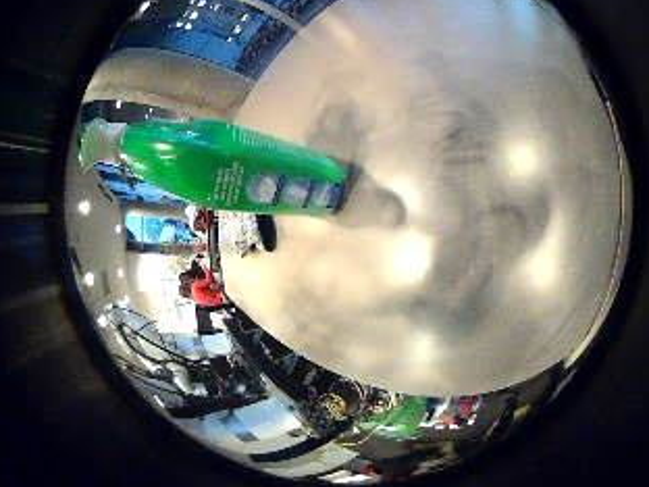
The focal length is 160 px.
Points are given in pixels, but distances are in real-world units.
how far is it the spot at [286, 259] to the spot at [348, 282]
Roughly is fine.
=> about 126 mm
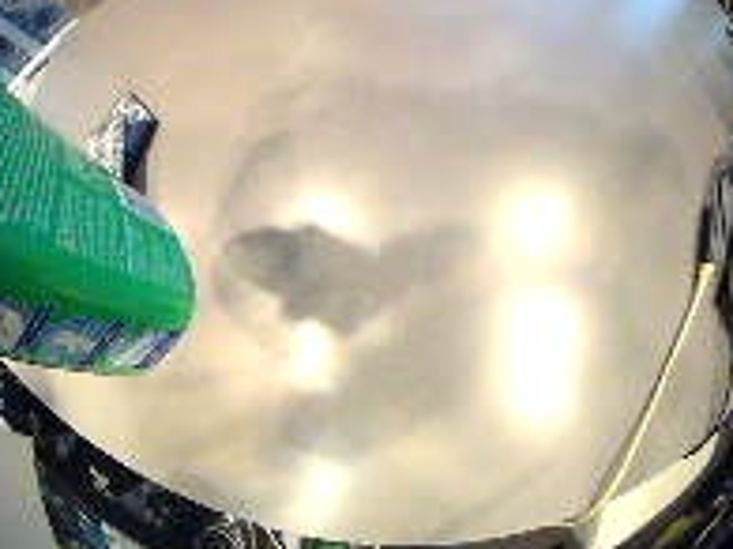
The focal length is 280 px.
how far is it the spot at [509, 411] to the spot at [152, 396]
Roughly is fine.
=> about 347 mm
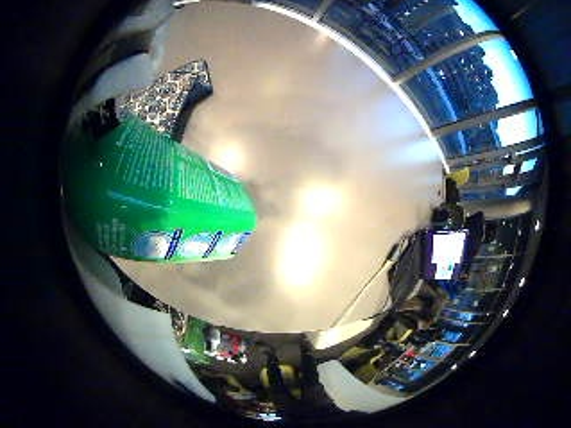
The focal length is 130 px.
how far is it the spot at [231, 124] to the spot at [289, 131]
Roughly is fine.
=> about 114 mm
